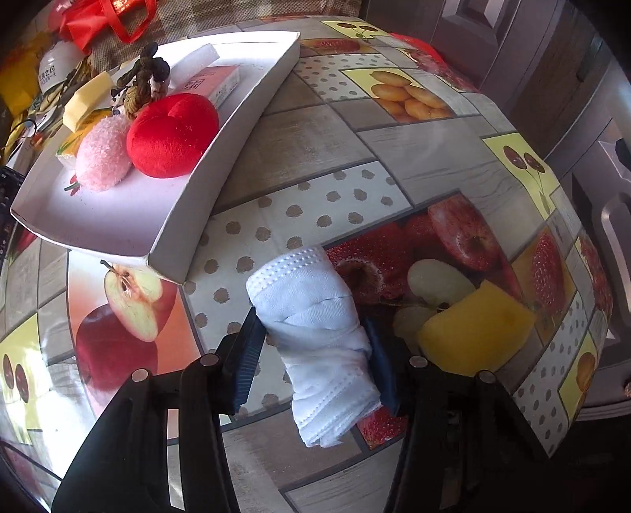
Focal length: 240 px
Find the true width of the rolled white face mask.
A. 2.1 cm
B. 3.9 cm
B
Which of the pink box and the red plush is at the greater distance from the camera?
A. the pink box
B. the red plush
A
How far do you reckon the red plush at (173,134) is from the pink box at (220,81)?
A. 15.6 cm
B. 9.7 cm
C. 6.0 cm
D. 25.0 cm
B
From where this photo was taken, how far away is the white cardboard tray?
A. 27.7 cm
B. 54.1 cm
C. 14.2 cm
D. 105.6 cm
C
